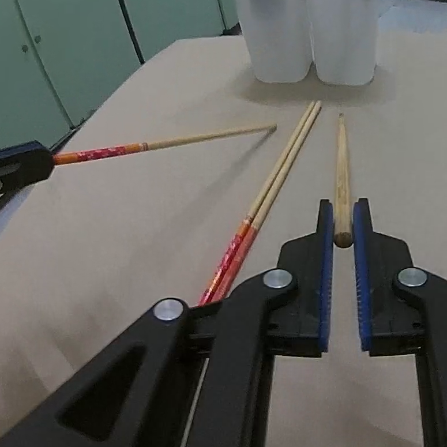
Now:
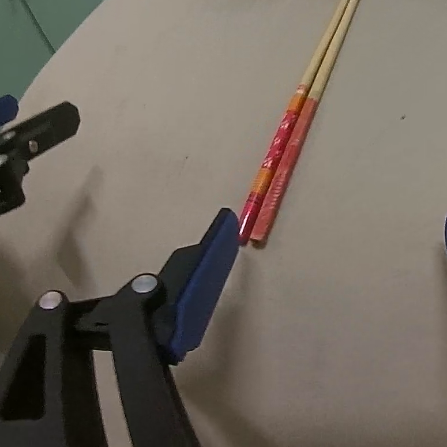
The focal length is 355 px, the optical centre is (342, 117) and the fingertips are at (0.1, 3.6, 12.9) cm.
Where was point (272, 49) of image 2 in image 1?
[233, 180]
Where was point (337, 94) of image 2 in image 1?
[274, 224]
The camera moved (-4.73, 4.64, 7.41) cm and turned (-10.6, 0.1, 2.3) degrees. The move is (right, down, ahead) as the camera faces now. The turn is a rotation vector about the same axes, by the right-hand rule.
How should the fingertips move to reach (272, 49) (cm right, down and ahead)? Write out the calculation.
Match in image 1: (233, 180)
Lens distortion: too large to triangulate
Depth ~ 22.0 cm
Right of the camera ~ -4.5 cm
Down from the camera ~ -4.3 cm
From the fingertips = (right, down, depth) - fingertips = (-4.5, -4.3, 22.0) - (0.1, 3.6, 12.9) = (-4.6, -7.9, 9.1) cm
Between the fingers? no
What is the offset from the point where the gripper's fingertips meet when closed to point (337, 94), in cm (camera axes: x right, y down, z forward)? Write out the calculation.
Match in image 1: (274, 224)
Lens distortion: too large to triangulate
Depth ~ 18.7 cm
Right of the camera = (x - centre x) * depth / focal length = (337 - 342) * 18.7 / 355 = -0.3 cm
Down from the camera = (y - centre y) * depth / focal length = (94 - 117) * 18.7 / 355 = -1.2 cm
From the fingertips = (right, down, depth) - fingertips = (-0.3, -1.2, 18.7) - (0.1, 3.6, 12.9) = (-0.4, -4.8, 5.8) cm
Between the fingers? no
